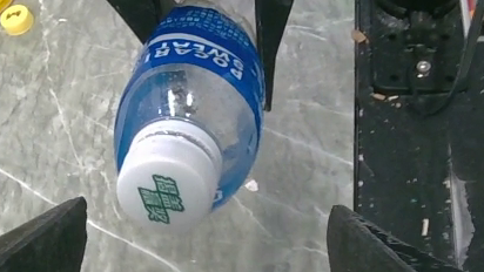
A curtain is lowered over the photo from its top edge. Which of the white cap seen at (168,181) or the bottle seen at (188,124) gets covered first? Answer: The bottle.
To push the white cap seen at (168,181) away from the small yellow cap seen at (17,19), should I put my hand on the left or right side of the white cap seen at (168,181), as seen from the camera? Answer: Left.
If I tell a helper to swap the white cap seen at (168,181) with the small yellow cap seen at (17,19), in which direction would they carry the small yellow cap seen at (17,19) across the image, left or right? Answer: Right.
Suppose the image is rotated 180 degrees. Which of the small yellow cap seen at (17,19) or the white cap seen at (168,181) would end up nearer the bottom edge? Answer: The small yellow cap.
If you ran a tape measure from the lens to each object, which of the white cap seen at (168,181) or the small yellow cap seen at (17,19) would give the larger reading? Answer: The small yellow cap.
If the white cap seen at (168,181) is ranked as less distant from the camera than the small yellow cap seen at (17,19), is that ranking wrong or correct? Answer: Correct.
